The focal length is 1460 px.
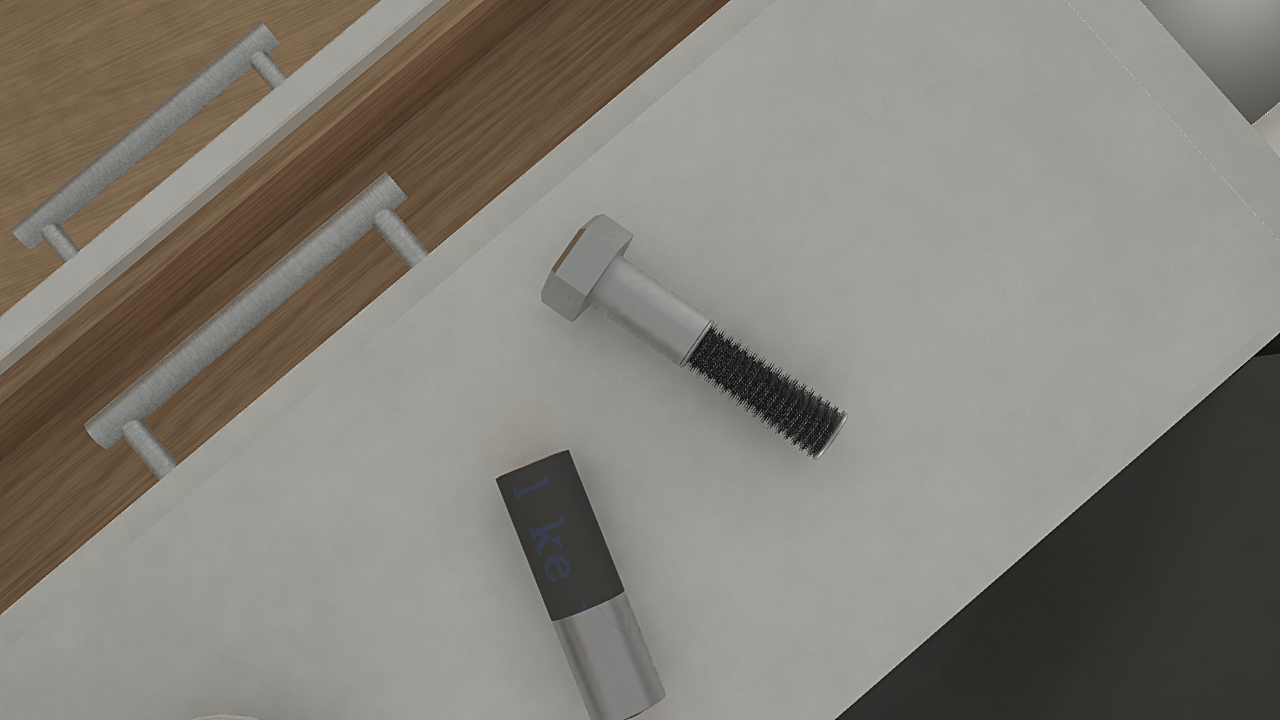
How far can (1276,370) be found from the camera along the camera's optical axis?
0.872 meters

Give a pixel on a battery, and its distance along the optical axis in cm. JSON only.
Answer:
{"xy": [581, 588], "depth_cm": 37.7}

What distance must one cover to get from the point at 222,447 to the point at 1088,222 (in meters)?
0.251

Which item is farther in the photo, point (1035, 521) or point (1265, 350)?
point (1265, 350)

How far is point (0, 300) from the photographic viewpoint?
1706 mm

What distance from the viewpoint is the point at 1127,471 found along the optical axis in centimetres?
86.9

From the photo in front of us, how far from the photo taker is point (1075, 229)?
403 millimetres

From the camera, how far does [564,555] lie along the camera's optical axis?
1.238ft

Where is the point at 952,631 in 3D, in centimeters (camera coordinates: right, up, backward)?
(18.4, -16.0, -86.3)

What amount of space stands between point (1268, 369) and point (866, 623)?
57.3cm

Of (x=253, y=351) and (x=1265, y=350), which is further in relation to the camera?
(x=1265, y=350)

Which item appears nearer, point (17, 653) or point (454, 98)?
point (17, 653)

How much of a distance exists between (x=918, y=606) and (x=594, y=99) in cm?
27.2

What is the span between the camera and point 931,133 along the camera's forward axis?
0.405 metres

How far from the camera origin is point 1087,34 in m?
0.406

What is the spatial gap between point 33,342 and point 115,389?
64mm

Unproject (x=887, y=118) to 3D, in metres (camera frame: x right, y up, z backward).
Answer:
(0.069, 0.067, -0.405)

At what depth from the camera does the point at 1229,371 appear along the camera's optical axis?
0.401 m
